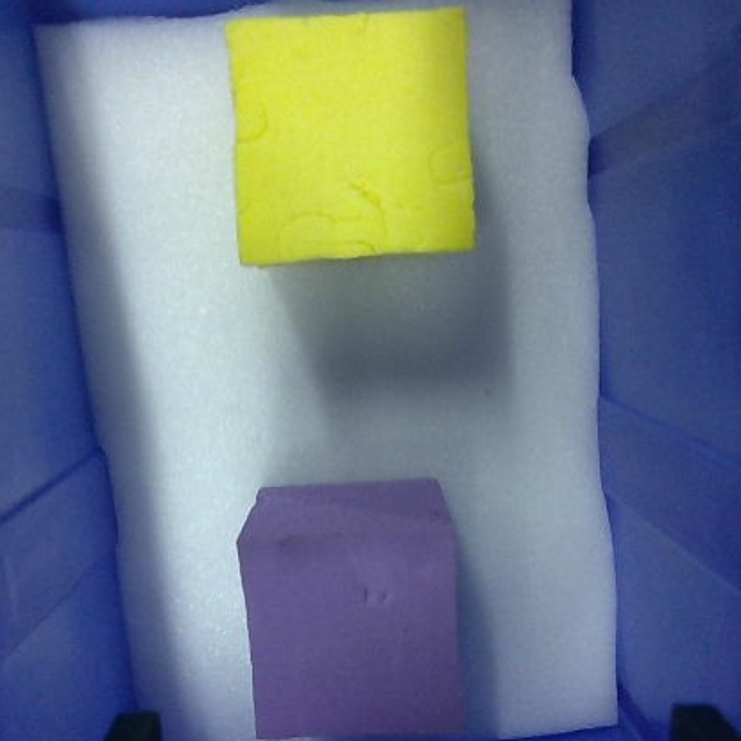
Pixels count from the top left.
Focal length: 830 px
Q1. Before I pick it up, is the purple block near x=353, y=611 wider than 3 centimeters? Answer in JSON.
A1. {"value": true}

Q2. What's the depth to the yellow block near x=349, y=131 (centimeters)? Answer in JSON.
A2. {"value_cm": 20.6}

Q3. Estimate, in the real 3D scene, the distance from the purple block near x=353, y=611 to the yellow block near x=349, y=131. In centimeters, please. Answer in JSON.
A3. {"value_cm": 12.5}

